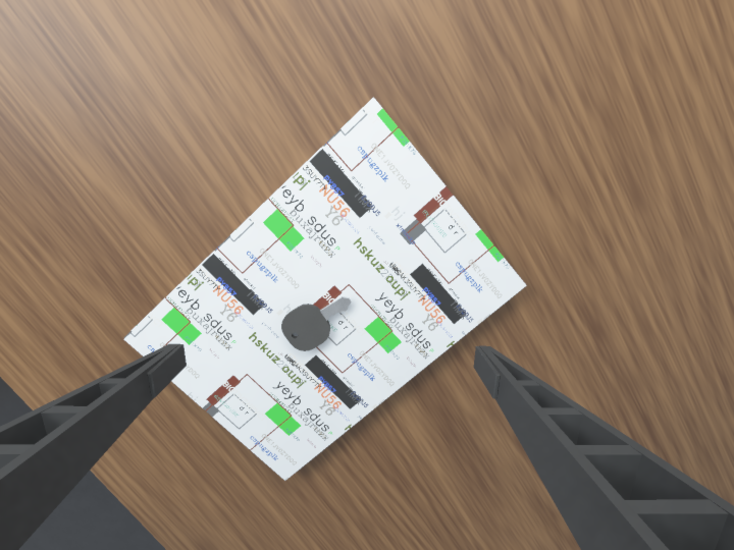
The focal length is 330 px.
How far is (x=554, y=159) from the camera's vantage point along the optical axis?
0.207 meters

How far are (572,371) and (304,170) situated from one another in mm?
228

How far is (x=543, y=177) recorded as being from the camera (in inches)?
8.22

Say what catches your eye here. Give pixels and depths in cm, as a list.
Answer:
- book (318, 256): 20.4 cm
- key (311, 324): 21.0 cm

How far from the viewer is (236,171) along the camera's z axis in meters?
0.204

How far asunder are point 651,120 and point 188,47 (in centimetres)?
27.8

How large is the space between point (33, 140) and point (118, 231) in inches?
2.70

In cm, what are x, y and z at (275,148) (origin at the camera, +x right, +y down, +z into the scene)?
(-5.5, -7.7, 20.2)

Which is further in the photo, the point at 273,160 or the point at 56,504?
the point at 273,160

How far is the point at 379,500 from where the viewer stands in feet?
0.842

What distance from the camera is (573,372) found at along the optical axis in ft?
0.779

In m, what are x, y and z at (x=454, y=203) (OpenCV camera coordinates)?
(0.052, -0.043, 0.200)

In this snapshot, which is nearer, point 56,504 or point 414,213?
point 56,504

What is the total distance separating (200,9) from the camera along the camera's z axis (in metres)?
0.186

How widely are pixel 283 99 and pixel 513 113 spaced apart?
137 millimetres

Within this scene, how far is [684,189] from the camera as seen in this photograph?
0.212 metres

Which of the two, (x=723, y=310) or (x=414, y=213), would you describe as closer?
(x=414, y=213)

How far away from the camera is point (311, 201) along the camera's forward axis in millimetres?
197
